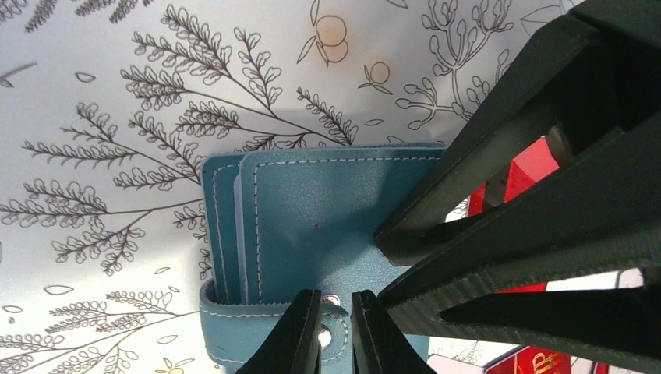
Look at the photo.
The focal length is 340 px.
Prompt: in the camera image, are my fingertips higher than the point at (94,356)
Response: Yes.

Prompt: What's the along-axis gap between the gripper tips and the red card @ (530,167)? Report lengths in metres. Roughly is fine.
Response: Around 0.06 metres.

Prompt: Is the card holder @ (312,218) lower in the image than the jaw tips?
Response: No.

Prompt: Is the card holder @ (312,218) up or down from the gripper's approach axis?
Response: Up.

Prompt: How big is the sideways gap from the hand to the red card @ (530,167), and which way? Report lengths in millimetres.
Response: Right 79 millimetres.

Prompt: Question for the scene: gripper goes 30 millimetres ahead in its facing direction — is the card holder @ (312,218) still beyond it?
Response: No.

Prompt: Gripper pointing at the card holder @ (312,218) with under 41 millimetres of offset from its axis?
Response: Yes.

